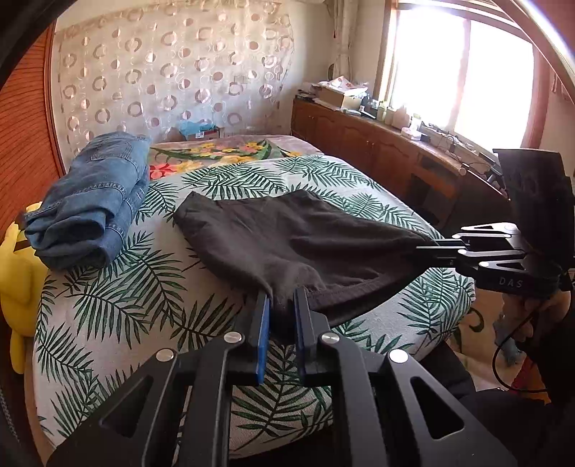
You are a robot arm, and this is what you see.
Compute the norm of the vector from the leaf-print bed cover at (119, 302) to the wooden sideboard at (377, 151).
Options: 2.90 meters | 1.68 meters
1.68 meters

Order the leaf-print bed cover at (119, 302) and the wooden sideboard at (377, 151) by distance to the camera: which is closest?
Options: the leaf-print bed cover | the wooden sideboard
the leaf-print bed cover

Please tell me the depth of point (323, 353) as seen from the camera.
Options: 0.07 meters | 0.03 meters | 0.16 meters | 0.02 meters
0.07 meters

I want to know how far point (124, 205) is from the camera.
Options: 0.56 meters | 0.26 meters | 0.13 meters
0.26 meters

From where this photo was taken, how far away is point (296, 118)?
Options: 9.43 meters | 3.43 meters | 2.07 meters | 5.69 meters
2.07 meters

